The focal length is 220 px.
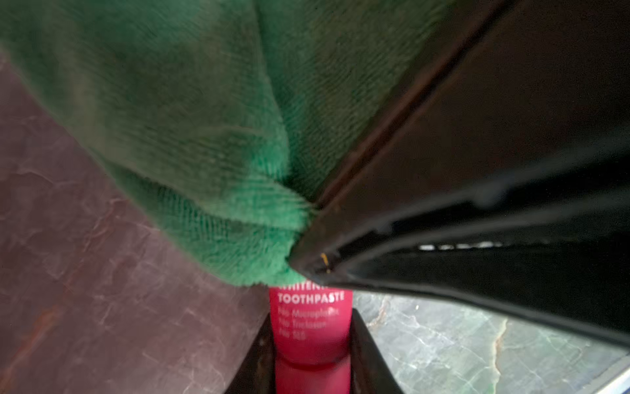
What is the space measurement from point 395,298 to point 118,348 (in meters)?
0.123

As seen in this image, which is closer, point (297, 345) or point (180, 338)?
point (297, 345)

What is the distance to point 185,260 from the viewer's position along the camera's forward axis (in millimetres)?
92

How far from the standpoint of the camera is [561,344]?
0.363ft

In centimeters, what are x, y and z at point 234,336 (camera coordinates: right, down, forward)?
(-3.5, 5.8, 9.8)

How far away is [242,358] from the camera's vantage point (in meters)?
0.099

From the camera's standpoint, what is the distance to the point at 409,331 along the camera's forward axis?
10.4 cm

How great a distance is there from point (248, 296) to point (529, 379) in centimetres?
14.7

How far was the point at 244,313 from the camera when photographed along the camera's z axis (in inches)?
3.81

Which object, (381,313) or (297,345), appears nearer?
(297,345)

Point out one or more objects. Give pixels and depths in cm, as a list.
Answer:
- red toothpaste tube (308, 307): 7.1 cm

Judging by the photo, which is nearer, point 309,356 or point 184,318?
point 309,356

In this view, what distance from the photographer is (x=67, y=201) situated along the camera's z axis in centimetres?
8.6

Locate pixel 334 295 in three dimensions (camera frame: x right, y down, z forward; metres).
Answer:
(0.007, 0.031, 0.072)

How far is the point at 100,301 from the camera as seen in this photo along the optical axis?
9.2cm

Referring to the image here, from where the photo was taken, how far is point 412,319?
0.103 meters

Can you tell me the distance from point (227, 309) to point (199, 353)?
0.023m

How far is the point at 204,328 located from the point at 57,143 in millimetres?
89
